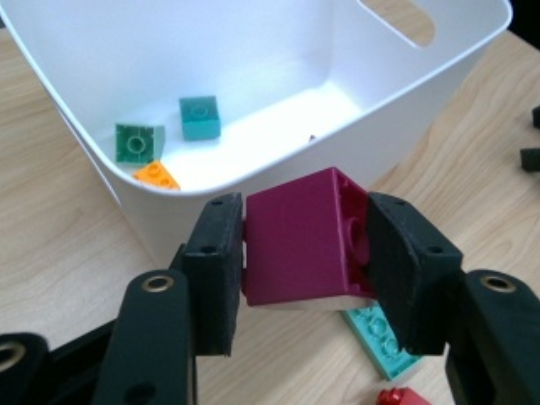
<question>If paper is unrolled rightward across the image from beyond both, which of the magenta brick at (307, 237) or the dark green brick at (137, 142) vanishes under it first?</question>
<answer>The dark green brick.</answer>
<question>If the gripper traveled in a straight line from the camera to each object, which trip would be longer, the orange brick at (156, 176) or the magenta brick at (307, 237)?</question>
<answer>The orange brick.</answer>
<question>If this photo were flipped left to right, would the dark green brick at (137, 142) appear to the right or left of the magenta brick at (307, 237)?</question>
<answer>Right.</answer>
<question>If only the left half of the picture were blacked out, would the orange brick at (156, 176) be mostly blacked out too?</question>
<answer>Yes.</answer>
